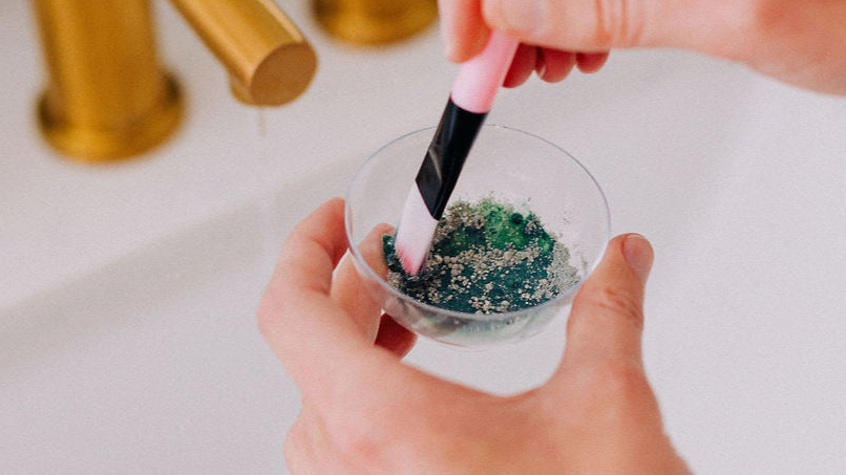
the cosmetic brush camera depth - 88 centimetres
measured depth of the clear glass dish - 96 centimetres
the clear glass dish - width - 7 centimetres
